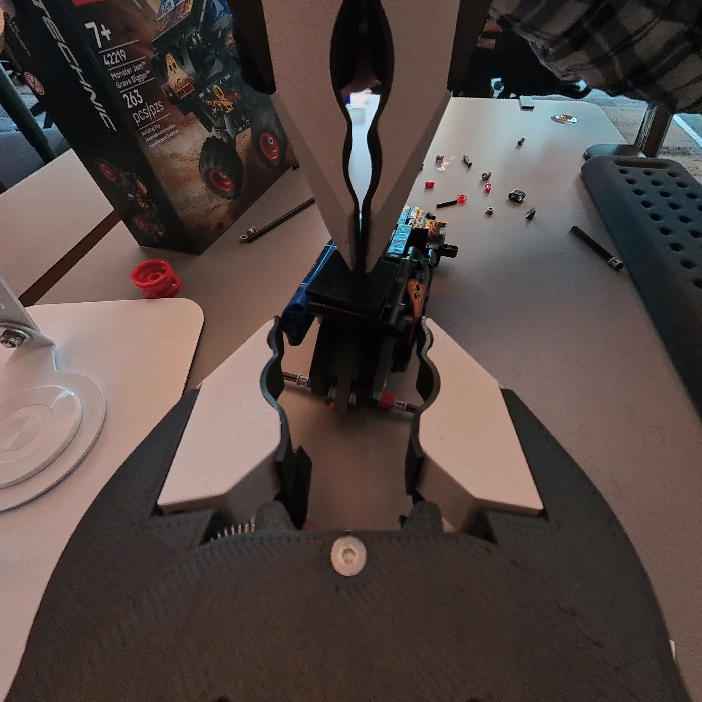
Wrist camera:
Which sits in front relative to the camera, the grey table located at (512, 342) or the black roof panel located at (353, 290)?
the black roof panel
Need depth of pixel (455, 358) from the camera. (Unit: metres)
0.104 meters
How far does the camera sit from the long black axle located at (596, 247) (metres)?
0.269 meters
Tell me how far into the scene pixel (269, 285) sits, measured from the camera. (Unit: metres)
0.258 meters
